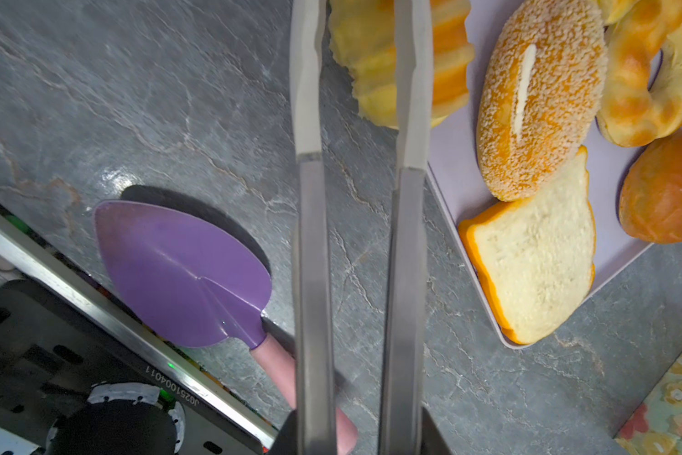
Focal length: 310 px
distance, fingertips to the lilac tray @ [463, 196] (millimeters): 176
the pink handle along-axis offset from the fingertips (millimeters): 92
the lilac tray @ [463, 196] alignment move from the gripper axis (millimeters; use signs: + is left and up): (-83, 21)
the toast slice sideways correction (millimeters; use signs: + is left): -136
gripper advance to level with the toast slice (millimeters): 148
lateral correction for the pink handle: left
